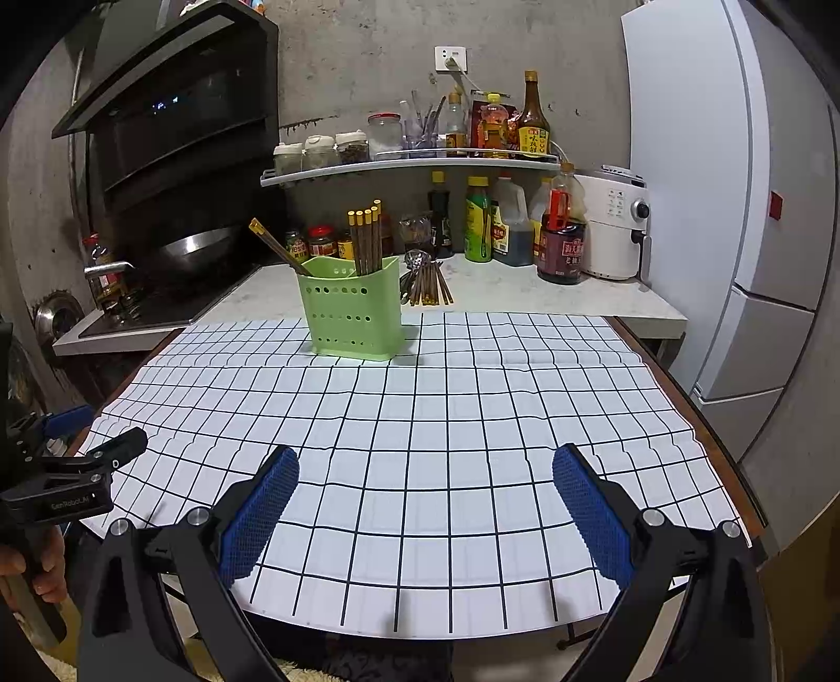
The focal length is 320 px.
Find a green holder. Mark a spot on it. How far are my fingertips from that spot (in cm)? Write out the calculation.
Where the fingertips would meet: pixel (427, 447), depth ≈ 12.9 cm
Green holder: pixel (354, 318), depth ≈ 44.0 cm
Forward = object depth - fingertip depth = 44.0 - 12.9 = 31.1 cm
Right of the fingertips ≈ -9.8 cm
Down from the fingertips ≈ -9.2 cm
Distance = √(forward² + right² + down²) = √(31.1² + (-9.8)² + (-9.2)²) = 33.9 cm
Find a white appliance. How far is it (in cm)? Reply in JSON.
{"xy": [613, 192], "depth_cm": 61.7}
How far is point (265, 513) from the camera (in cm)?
8.1
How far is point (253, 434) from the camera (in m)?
0.341
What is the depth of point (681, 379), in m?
0.630
